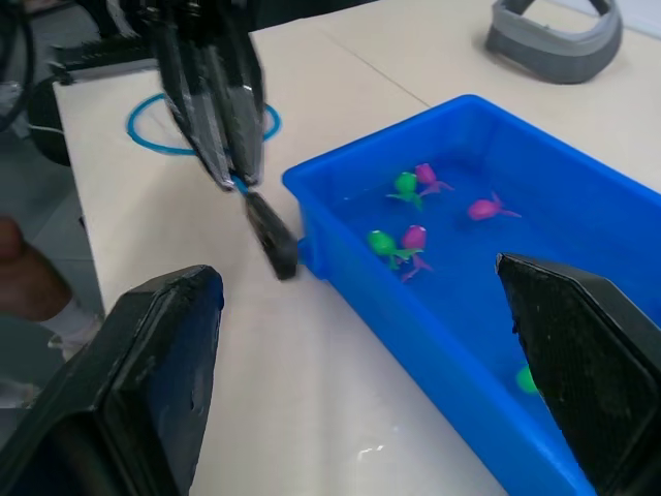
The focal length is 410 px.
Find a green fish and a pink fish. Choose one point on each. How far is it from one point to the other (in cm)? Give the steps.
Green fish: at (382, 243), depth ≈ 29.7 cm
Pink fish: at (485, 209), depth ≈ 32.5 cm
Offset across the image ≈ 9.1 cm
Depth offset = 32.5 - 29.7 = 2.8 cm
Straight-line distance = sqrt(offset across the image^2 + depth offset^2) = sqrt(9.1^2 + 2.8^2) = 9.5 cm
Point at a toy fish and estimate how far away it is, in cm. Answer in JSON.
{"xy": [414, 240], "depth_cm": 29.7}
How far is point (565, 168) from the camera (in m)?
0.297
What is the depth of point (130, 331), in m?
0.063
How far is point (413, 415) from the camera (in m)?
0.246
